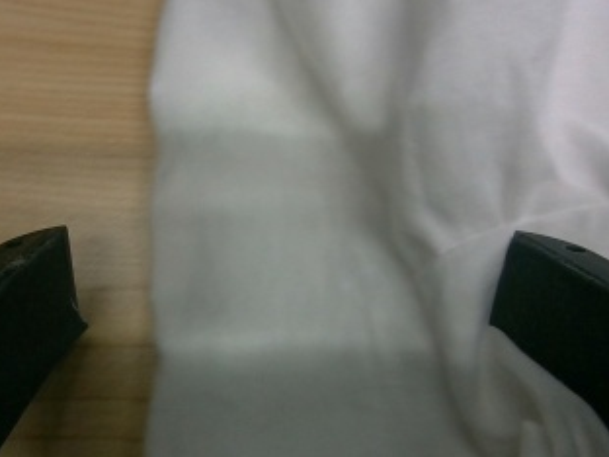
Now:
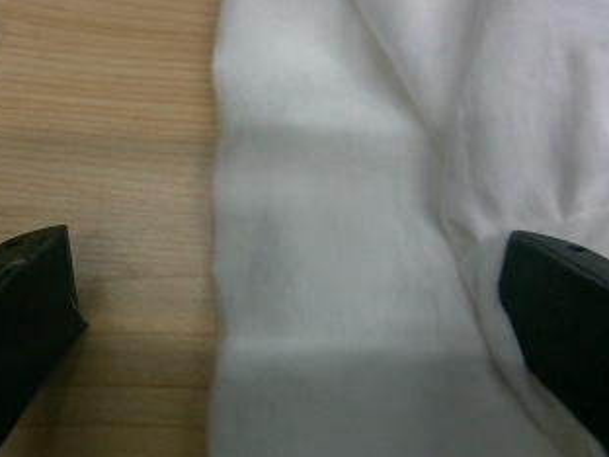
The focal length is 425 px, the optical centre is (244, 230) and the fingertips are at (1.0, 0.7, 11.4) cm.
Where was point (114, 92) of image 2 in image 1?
[47, 108]
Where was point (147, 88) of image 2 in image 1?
[81, 104]
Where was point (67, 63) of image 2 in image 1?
[0, 79]
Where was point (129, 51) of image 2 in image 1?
[64, 67]
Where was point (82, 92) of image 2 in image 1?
[16, 108]
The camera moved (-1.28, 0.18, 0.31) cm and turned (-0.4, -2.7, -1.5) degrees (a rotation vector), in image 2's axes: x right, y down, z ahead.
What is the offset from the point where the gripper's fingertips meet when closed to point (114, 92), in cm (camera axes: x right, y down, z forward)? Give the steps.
Match in image 1: (47, 108)
Lens distortion: small
Without the rotation = (47, 108) rotated by (0.4, 2.7, 1.5) degrees = (74, 103)
Parallax in x = 74 − 114 = -40 px
Pixels from centre = 74 − 244 = -170 px
Depth = (focal length × move right − pixels from centre × move ahead) ÷ parallax = (425 × (-1.28) − (-170) × 0.31) ÷ (-40) = (-544 − (-52.7)) ÷ (-40) = -491.3 ÷ (-40) = 12.3 cm
Right of the camera = (x − centre x) × depth ÷ focal length = (114 − 244) × 12.3 ÷ 425 = -3.8 cm
Down from the camera = (y − centre y) × depth ÷ focal length = (92 − 230) × 12.3 ÷ 425 = -4.0 cm
From the fingertips = (right, down, depth) − fingertips = (-3.8, -4.0, 12.3) − (1.0, 0.7, 11.4) = (-4.8, -4.7, 0.9) cm
Is that point where the fingertips would close? no
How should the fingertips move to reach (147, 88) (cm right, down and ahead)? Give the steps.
Match in image 1: (81, 104)
Lens distortion: small
Without the rotation = (81, 104) rotated by (0.4, 2.7, 1.5) degrees = (107, 99)
Parallax in x = 107 − 147 = -40 px
Pixels from centre = 107 − 244 = -137 px
Depth = (focal length × move right − pixels from centre × move ahead) ÷ parallax = (425 × (-1.28) − (-137) × 0.31) ÷ (-40) = (-544 − (-42.47)) ÷ (-40) = -501.53 ÷ (-40) = 12.5 cm
Right of the camera = (x − centre x) × depth ÷ focal length = (147 − 244) × 12.5 ÷ 425 = -2.9 cm
Down from the camera = (y − centre y) × depth ÷ focal length = (88 − 230) × 12.5 ÷ 425 = -4.2 cm
From the fingertips = (right, down, depth) − fingertips = (-2.9, -4.2, 12.5) − (1.0, 0.7, 11.4) = (-3.9, -4.9, 1.1) cm
Is that point where the fingertips would close? no
